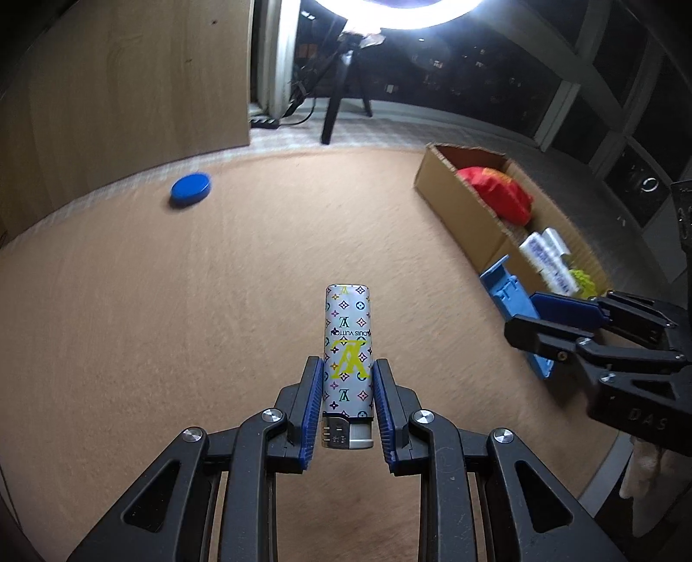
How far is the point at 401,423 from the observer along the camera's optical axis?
78 mm

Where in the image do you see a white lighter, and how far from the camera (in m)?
(348, 346), 0.123 m

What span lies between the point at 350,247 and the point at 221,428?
18.7 cm

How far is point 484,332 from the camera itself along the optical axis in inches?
8.60

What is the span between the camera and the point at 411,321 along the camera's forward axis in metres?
0.214

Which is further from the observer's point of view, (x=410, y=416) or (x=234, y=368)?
(x=234, y=368)

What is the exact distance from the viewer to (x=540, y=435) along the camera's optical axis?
16.9 centimetres

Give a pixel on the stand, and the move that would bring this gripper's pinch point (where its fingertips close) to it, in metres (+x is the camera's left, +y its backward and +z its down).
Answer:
[506, 290], offset (-0.095, -0.008, -0.037)

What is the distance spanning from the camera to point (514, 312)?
5.28 inches

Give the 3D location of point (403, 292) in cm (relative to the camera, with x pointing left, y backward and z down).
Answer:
(-5.0, -22.8, -0.1)

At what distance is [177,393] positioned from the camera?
0.152 meters

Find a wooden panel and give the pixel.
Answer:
(130, 78)

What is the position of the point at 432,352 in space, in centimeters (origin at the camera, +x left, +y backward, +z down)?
(-6.8, -20.1, 4.7)

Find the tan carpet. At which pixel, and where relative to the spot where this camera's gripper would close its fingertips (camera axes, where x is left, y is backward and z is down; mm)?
(173, 324), offset (137, -48, -10)

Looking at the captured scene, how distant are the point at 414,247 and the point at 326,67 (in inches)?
13.21

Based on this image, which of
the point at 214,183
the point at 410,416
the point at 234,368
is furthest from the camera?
the point at 214,183

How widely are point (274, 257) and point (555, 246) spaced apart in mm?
328

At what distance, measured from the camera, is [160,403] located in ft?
0.476

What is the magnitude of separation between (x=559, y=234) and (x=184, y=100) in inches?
21.53

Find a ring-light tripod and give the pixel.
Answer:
[334, 106]

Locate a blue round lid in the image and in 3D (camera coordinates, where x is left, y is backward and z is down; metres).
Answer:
[190,189], at (0.175, -0.246, -0.117)

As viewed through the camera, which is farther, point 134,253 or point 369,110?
point 369,110

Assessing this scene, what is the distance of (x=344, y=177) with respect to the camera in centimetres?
30.6
